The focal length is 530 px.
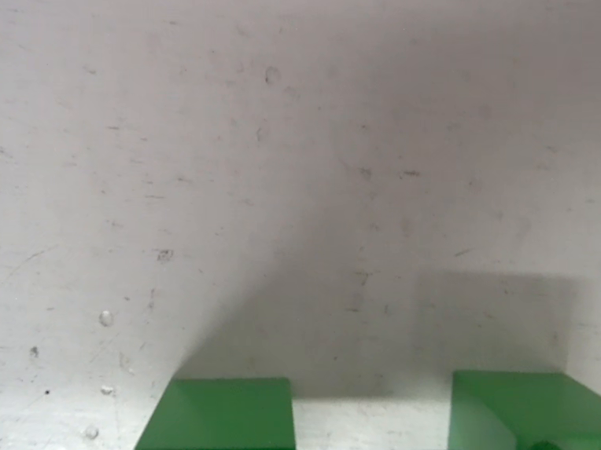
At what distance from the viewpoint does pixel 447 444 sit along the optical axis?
143 millimetres

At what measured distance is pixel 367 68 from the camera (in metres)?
0.135

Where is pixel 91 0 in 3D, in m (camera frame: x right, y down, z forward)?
(-0.050, -0.049, 0.129)

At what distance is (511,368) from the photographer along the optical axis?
143 mm

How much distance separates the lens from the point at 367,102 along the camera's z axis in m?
0.136

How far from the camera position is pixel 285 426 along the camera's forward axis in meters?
0.112

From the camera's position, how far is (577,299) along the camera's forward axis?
143 mm

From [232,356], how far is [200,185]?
0.042m

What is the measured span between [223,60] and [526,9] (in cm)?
7.7

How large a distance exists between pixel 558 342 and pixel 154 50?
0.127 meters

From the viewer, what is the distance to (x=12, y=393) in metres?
0.134

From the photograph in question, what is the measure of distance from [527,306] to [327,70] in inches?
3.10

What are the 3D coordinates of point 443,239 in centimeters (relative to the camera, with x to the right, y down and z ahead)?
(3.8, 0.4, 13.9)

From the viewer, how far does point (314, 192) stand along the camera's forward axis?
5.36 inches

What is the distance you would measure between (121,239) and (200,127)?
3.3 cm

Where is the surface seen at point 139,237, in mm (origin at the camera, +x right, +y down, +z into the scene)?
(-40, 3, 134)

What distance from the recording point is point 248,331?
0.137 metres
